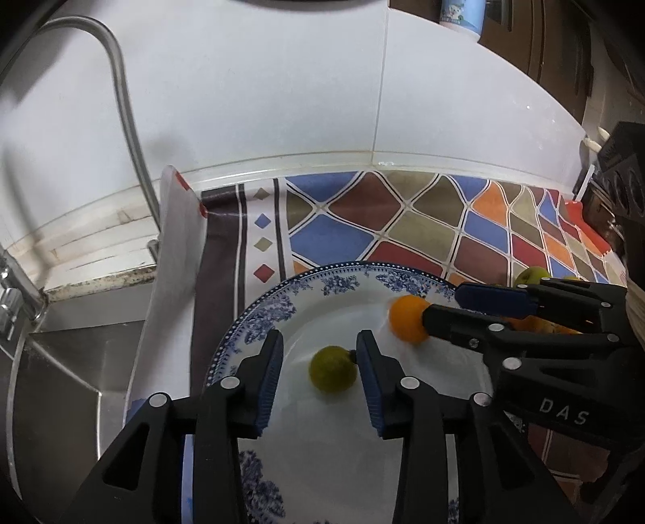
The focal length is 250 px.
Seen from the camera, point (138, 402) lies at a depth of 11.4 cm.
Point (252, 150) has a depth from the camera of 23.5 cm.
Point (440, 96) is at a depth of 22.1 cm.
From the viewpoint of this photo, point (269, 228) is 25.3 cm away.
